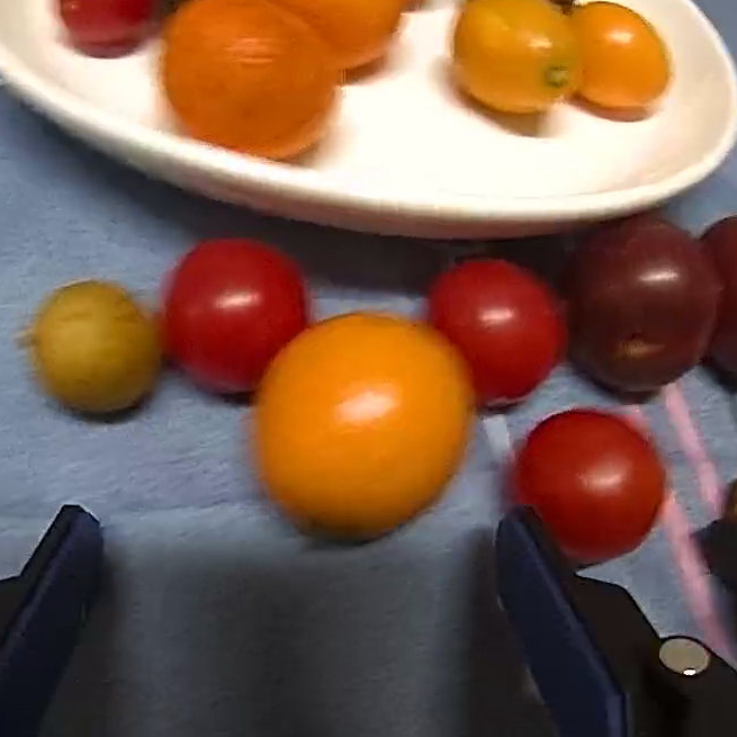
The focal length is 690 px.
1. Judging by the image, how wide do you think the loose orange fruit at (363,423) is?
3.7 centimeters
